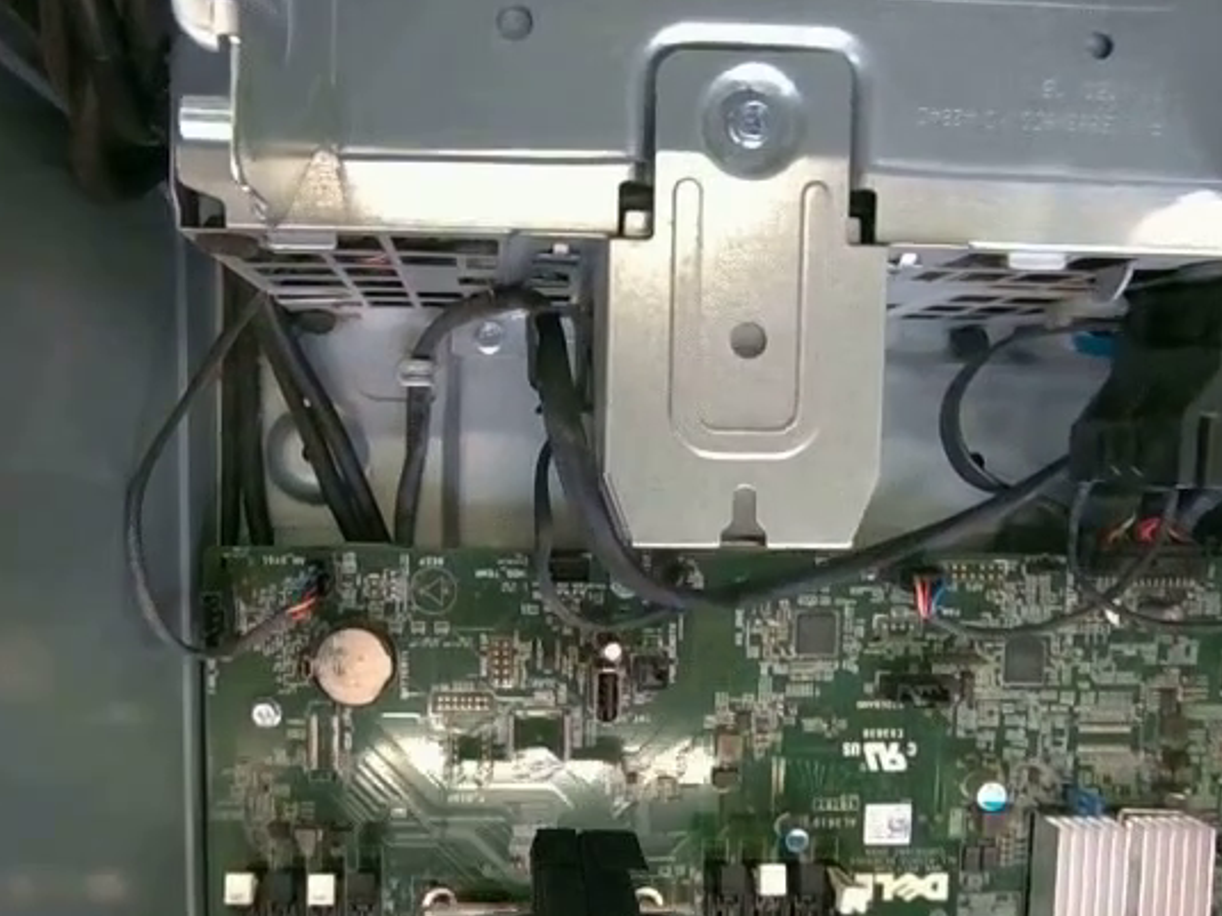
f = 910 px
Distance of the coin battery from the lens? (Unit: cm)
24

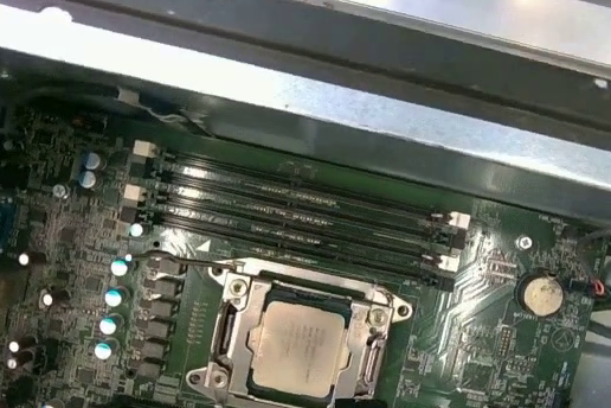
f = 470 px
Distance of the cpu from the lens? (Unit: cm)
23

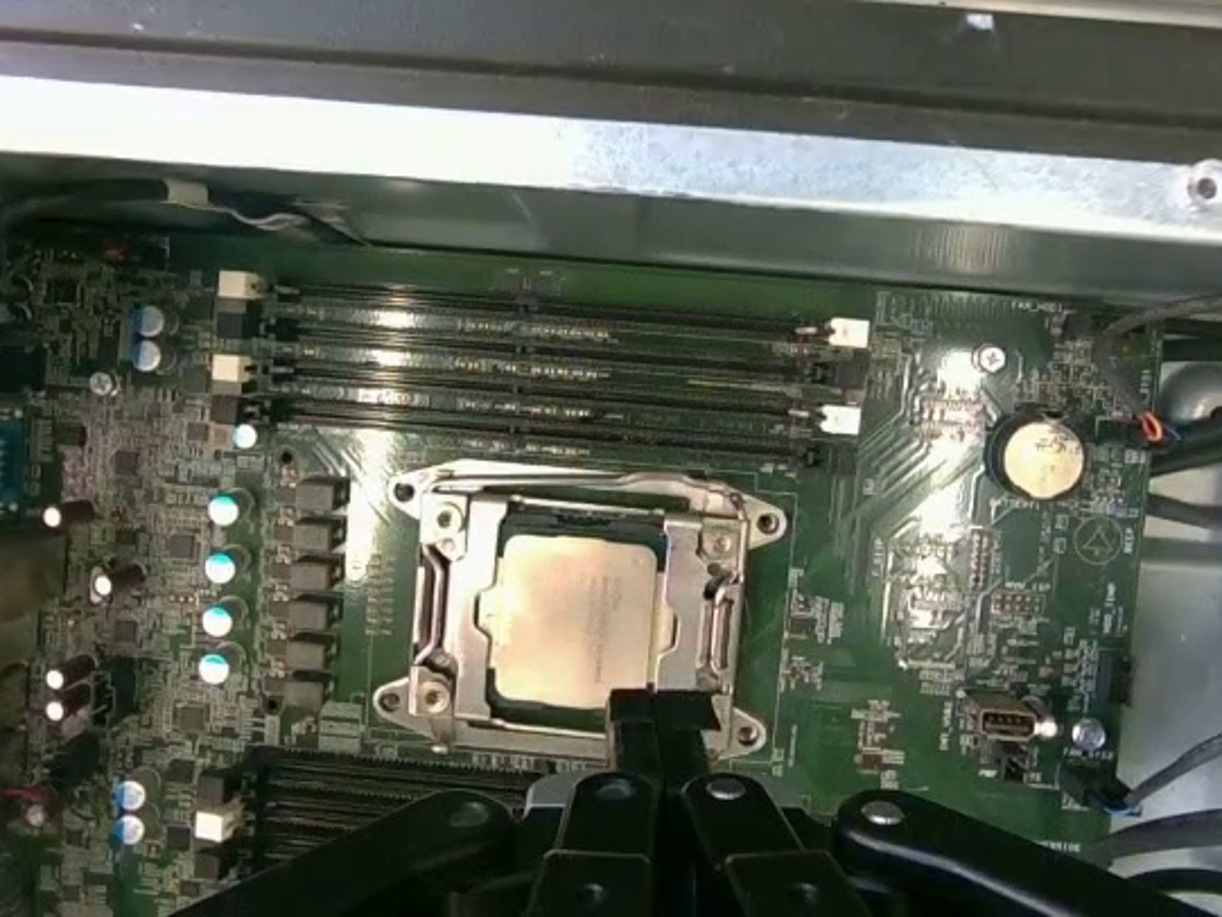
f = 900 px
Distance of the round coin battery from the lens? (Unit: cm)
23

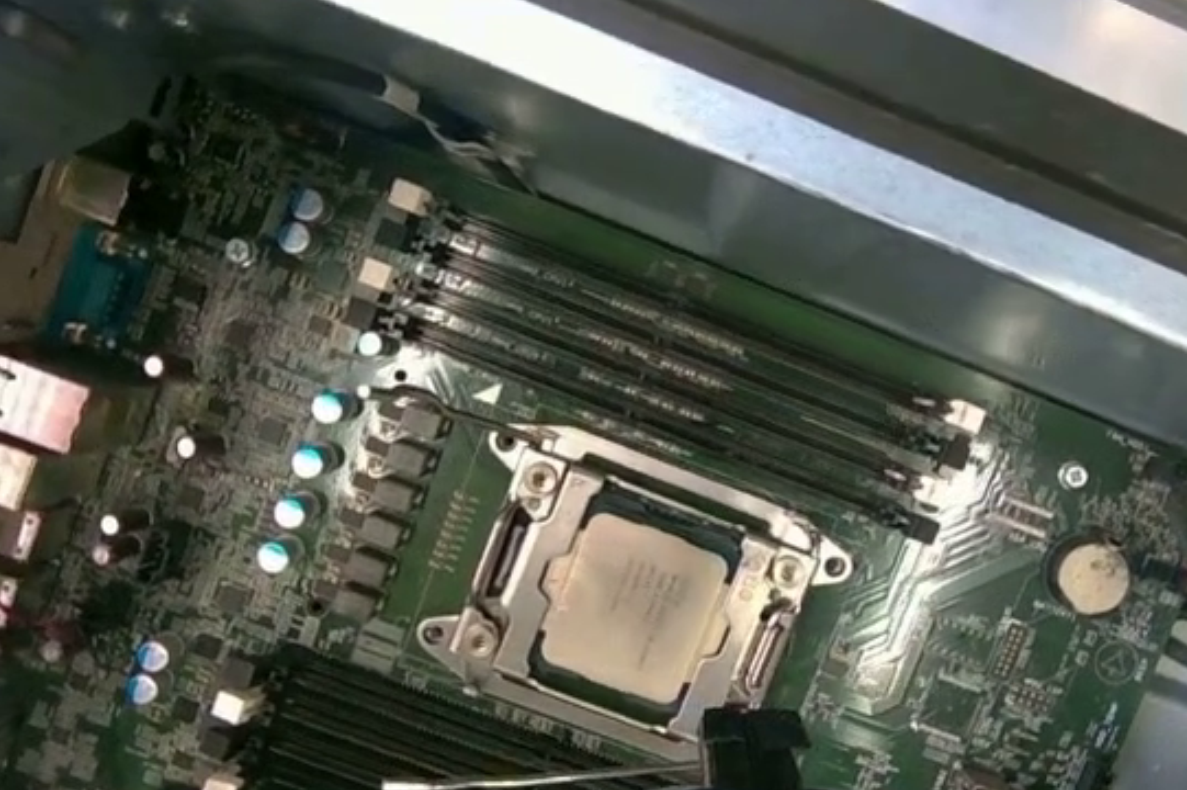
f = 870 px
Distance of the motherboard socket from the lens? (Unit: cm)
23

